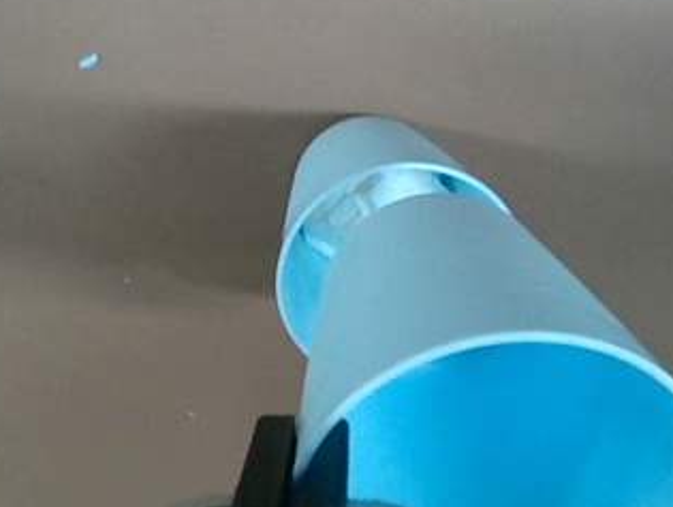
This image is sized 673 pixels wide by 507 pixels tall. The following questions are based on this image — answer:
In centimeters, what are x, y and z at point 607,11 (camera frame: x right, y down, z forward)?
(10.2, -9.1, 30.3)

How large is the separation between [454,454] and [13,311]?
0.682ft

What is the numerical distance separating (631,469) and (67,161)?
0.747 feet

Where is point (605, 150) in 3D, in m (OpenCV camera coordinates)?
(0.108, -0.041, 0.328)

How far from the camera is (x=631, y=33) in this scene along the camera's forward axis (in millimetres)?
307

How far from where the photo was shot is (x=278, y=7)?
0.29 m

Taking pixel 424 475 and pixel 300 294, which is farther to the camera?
pixel 300 294

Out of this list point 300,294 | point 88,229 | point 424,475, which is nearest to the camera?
point 424,475

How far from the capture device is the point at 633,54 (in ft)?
1.02

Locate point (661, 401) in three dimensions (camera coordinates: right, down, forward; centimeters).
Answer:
(6.1, 2.7, 15.6)

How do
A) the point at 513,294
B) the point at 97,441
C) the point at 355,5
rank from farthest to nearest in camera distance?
the point at 97,441
the point at 355,5
the point at 513,294

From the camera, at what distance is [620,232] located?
345 mm

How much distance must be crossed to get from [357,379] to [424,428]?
8.0 centimetres

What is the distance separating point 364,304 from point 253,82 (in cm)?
16.7

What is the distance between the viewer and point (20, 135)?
303mm

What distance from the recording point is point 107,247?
1.070 feet

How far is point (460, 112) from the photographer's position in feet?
1.03

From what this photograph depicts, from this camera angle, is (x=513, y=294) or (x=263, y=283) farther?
(x=263, y=283)

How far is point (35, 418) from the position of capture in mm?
358

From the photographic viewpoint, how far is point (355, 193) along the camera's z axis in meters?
0.26

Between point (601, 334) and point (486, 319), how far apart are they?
0.059 ft

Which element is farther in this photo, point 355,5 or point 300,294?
point 355,5

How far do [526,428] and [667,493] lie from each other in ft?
0.15
